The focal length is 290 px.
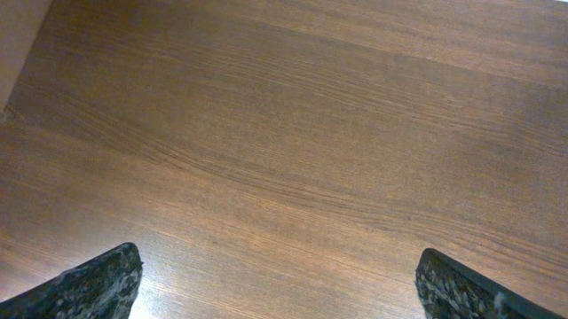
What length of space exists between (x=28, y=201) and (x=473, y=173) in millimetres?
698

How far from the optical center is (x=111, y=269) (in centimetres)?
7.7

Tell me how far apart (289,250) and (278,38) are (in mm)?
342

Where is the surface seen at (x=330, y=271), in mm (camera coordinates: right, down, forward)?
(65, 159, 411)

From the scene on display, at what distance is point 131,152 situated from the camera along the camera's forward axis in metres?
0.47

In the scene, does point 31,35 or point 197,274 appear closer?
point 197,274

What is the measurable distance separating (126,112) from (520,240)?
0.63 m

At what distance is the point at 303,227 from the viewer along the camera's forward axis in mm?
424

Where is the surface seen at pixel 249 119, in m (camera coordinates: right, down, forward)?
(-0.056, -0.065, 0.461)

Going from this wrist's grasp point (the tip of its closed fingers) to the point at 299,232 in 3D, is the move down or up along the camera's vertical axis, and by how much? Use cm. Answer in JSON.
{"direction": "down", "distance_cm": 7.3}

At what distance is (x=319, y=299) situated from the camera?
40.5 cm

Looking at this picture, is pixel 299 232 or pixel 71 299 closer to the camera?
pixel 71 299

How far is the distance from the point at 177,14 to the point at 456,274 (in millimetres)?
570

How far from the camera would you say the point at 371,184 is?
427mm

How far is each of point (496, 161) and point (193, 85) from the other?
48.3 cm

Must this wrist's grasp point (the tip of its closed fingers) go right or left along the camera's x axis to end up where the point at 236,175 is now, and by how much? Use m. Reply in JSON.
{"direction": "left", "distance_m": 0.074}

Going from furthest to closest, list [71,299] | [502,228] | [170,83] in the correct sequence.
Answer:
[170,83] → [502,228] → [71,299]

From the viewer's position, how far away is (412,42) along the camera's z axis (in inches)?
18.17

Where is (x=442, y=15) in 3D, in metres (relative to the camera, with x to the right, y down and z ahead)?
(0.257, -0.236, 0.465)

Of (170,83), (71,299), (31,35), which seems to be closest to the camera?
(71,299)

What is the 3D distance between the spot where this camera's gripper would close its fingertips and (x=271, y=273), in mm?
348

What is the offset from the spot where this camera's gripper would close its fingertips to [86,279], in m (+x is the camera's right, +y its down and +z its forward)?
(-0.046, -0.005, -0.027)

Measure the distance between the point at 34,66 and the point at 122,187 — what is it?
0.29 metres

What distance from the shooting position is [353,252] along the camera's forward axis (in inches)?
16.24

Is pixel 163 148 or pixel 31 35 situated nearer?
pixel 163 148

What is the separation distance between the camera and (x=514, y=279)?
1.276 feet

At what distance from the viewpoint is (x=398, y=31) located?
1.532ft
